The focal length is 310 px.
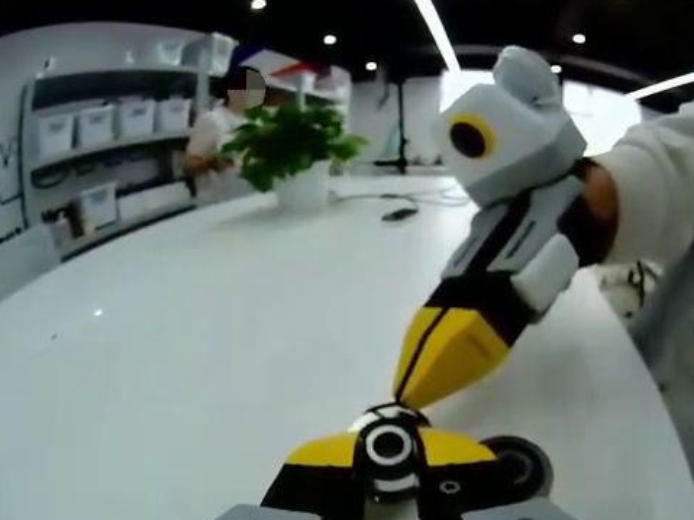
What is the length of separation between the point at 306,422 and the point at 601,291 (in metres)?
0.34

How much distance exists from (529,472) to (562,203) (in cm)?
12.5

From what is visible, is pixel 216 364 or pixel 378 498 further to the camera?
pixel 216 364

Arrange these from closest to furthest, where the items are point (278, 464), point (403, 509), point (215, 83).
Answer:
point (403, 509), point (278, 464), point (215, 83)

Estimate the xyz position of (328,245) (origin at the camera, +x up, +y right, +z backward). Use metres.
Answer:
(0.022, -0.029, -0.475)

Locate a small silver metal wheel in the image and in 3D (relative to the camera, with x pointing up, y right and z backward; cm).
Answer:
[389,448], at (-7.6, 1.5, -10.7)

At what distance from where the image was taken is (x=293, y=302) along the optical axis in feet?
0.98

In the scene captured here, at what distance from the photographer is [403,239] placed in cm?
48.0

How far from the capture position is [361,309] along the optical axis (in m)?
0.28

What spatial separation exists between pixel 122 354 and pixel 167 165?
2783 millimetres

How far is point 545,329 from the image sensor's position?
0.21 meters

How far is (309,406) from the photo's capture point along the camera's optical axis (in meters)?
0.17

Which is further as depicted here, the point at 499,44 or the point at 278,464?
the point at 499,44

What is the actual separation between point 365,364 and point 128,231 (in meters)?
2.32

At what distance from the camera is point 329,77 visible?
3.94m

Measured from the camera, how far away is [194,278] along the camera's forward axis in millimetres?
382

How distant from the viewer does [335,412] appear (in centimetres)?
16.0

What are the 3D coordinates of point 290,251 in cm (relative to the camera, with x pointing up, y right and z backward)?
(1.4, -8.5, -46.0)
